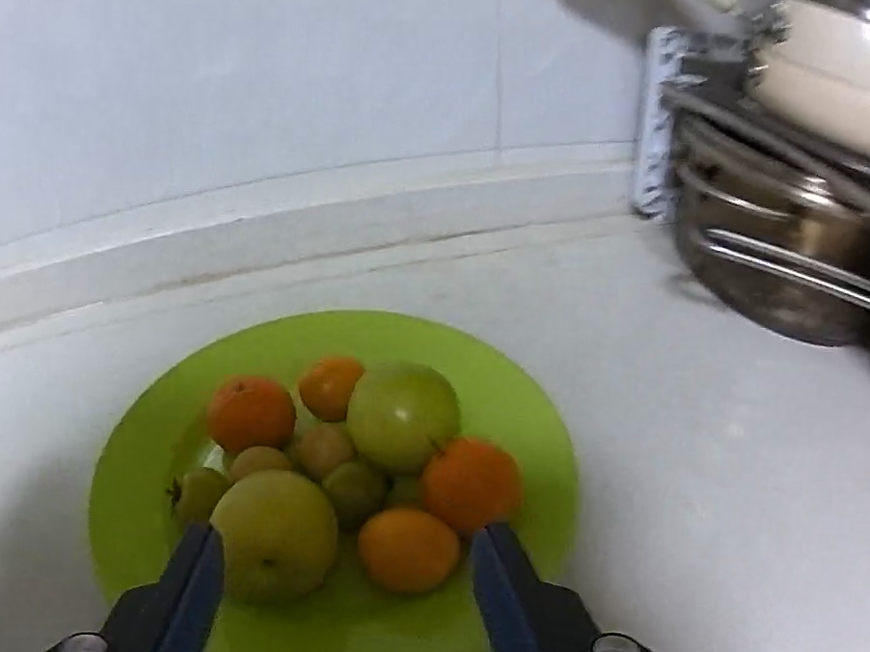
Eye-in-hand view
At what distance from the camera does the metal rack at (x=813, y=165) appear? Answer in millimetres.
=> ~252 millimetres
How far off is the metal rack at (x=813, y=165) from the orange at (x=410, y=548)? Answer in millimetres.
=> ~313 millimetres
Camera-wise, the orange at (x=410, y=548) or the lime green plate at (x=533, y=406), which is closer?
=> the orange
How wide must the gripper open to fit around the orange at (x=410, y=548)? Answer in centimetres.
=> ~4 centimetres
